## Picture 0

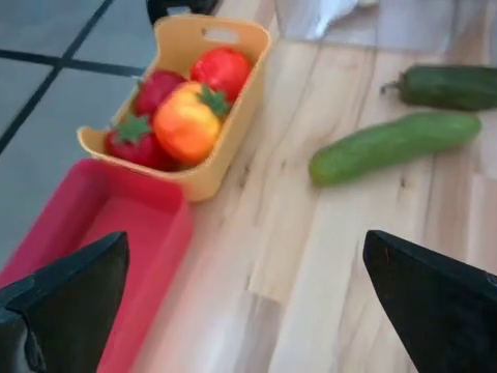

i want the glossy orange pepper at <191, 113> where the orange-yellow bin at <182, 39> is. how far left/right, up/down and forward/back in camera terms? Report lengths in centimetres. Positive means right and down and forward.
-1.8, -11.5, 10.8
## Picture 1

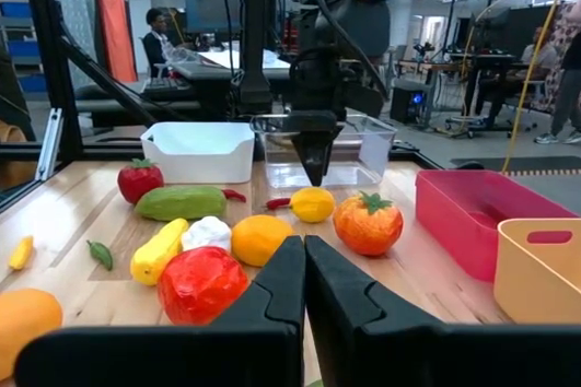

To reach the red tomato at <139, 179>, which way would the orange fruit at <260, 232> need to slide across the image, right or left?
left
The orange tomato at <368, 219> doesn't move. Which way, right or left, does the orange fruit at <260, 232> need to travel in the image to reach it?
right
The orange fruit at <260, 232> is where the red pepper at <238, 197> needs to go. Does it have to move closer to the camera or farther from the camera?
closer
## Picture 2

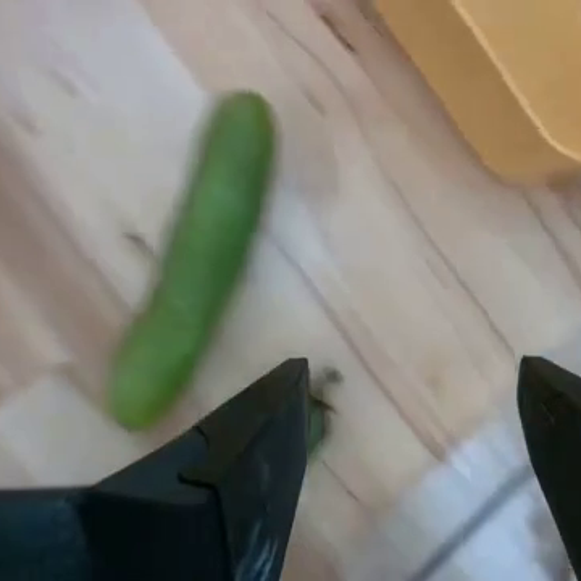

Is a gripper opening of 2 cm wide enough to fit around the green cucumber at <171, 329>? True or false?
false
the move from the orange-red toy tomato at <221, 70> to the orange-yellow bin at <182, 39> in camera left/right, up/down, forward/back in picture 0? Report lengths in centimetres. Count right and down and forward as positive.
-4.6, -5.5, 4.8
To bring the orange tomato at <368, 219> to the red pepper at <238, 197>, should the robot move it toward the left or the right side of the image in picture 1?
left
